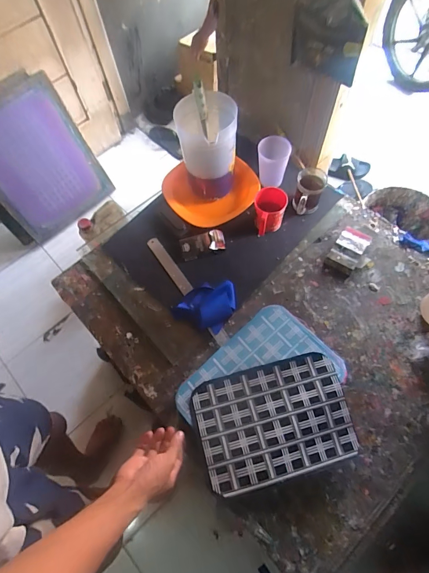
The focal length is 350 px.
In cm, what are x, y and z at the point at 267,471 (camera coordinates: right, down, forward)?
(8.8, 30.5, 57.4)

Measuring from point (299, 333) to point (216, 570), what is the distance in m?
0.981

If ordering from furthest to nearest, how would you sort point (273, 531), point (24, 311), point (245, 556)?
point (24, 311) > point (245, 556) > point (273, 531)

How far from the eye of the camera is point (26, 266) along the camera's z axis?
65.75 inches

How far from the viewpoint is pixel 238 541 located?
1160mm

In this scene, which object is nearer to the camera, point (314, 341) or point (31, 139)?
point (314, 341)

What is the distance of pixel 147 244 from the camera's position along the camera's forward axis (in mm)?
857

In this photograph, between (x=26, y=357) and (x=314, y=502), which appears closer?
(x=314, y=502)

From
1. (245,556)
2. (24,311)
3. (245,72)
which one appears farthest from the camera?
(24,311)

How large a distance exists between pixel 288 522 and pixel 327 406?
21.3cm

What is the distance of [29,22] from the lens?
126.1 cm

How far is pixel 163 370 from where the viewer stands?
28.42 inches

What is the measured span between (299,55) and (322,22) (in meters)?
0.090

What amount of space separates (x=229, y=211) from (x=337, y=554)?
0.715 m

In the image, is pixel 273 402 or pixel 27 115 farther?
pixel 27 115

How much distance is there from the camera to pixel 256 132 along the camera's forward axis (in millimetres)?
978

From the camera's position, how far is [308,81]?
0.729 meters

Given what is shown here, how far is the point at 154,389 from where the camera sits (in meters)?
0.707

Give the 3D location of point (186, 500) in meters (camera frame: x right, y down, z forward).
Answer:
(-0.098, 0.741, 1.200)

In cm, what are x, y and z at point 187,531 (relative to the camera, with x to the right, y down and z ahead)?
(-9.3, 83.4, 117.8)

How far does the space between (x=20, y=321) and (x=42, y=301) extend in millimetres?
126

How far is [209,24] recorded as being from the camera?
4.831ft

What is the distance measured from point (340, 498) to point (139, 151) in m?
1.870
